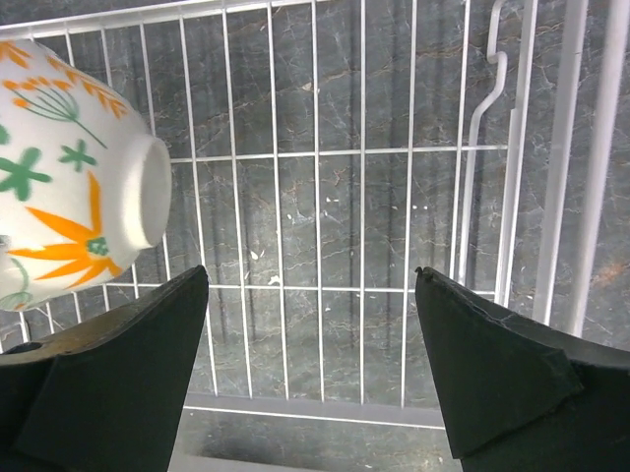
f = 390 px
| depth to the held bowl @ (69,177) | 144 mm. |
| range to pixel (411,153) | 259 mm. |
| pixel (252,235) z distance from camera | 294 mm. |
